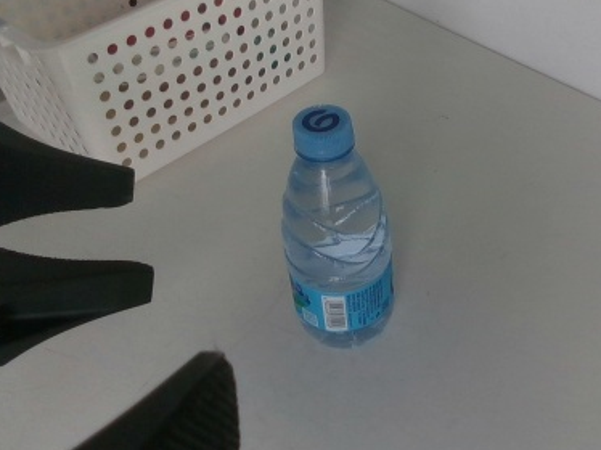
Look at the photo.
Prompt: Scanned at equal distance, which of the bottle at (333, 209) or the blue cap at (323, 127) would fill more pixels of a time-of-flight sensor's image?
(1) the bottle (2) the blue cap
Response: 1

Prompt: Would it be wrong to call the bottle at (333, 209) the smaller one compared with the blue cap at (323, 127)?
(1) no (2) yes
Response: 2

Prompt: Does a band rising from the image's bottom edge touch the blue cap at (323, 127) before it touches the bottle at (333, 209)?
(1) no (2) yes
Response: 1

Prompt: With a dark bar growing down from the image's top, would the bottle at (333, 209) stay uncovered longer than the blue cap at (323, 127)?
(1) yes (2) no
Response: 1

